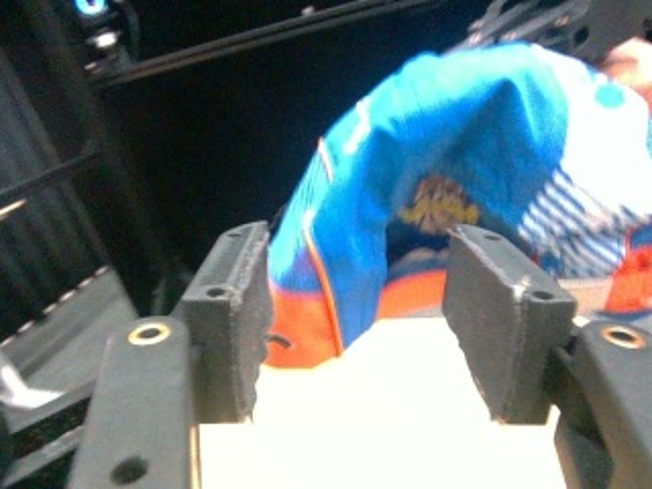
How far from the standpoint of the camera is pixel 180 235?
1648 mm

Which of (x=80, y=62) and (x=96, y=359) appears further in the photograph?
(x=96, y=359)

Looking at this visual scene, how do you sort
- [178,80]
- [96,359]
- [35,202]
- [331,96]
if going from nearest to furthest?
[331,96], [178,80], [96,359], [35,202]

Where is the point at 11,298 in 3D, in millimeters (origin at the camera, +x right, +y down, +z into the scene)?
(-1519, 261, 2092)

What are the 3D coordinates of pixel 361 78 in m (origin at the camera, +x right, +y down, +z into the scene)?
(0.097, -0.452, 1.204)

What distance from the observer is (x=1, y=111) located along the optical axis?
222.5 centimetres

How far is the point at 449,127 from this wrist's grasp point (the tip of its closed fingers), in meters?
0.087

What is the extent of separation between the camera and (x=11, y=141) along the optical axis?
2269mm

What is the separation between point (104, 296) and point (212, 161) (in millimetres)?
1293

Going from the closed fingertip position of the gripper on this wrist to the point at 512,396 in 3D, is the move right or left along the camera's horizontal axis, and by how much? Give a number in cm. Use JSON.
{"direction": "right", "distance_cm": 2.8}

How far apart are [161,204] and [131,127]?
0.285 meters

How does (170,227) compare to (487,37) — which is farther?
(170,227)

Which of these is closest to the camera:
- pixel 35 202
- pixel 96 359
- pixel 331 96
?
pixel 331 96

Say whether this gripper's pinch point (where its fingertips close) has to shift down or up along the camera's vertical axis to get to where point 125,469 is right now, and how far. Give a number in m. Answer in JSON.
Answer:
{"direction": "down", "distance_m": 0.018}

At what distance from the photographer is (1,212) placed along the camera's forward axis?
1.140 metres

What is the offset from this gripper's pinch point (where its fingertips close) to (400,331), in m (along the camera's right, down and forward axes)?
(0.086, 0.102, 0.447)

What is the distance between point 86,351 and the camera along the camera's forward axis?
73.43 inches

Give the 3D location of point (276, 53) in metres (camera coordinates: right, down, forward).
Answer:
(-0.140, -0.533, 1.233)

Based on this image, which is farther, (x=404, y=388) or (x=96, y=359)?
(x=96, y=359)

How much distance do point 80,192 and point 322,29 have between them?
908 mm

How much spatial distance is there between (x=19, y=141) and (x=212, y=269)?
109.92 inches

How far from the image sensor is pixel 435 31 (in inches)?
43.27

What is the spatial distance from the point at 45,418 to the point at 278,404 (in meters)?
0.457

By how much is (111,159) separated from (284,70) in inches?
25.49

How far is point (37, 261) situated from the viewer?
7.247ft

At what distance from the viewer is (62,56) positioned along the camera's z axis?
1.297 m

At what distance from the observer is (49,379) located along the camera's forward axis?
1741mm
